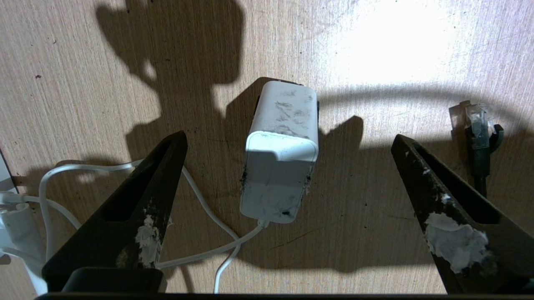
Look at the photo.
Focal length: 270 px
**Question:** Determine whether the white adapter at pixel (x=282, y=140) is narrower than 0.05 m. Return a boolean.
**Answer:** True

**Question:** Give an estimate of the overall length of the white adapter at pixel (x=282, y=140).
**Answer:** Approximately 0.065 m.

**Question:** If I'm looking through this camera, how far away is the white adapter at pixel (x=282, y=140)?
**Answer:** The white adapter at pixel (x=282, y=140) sits about 0.101 m away.

